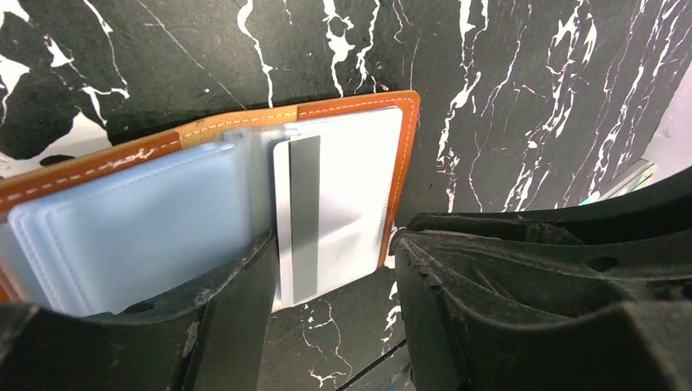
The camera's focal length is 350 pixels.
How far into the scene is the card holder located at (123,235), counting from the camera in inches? 4 inches
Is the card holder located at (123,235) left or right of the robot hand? left
